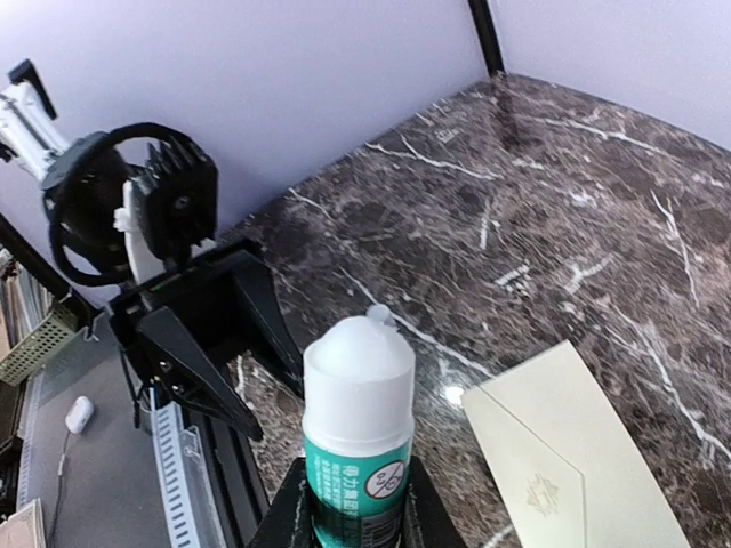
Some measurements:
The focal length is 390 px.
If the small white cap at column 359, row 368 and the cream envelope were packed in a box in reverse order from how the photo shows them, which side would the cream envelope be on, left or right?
left
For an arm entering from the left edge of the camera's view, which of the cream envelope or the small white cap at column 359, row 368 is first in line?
the small white cap
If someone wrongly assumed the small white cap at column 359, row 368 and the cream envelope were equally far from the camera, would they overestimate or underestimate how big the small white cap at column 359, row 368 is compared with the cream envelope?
overestimate
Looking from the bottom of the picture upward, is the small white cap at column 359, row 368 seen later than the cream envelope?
yes
